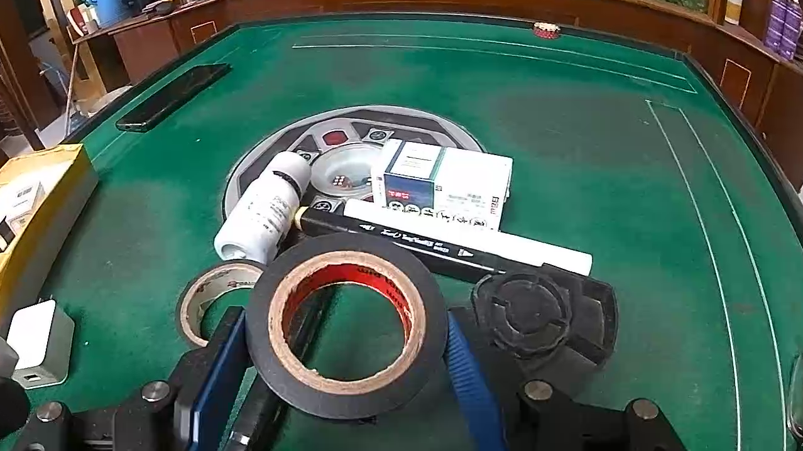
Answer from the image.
- Rotate this picture by 180°. Which side is the black tape roll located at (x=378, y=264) on relative to the white charger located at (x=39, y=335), left or right?
Options: right | left
- left
- Taking image rows numbered from the top, is the row of the white charger minus the row of the black tape roll positive or negative?
Options: negative | positive
- positive
- To stack the black tape roll on top of the white charger, which way across the picture must the black tape roll be moved, right or left?
Options: left | right
- left
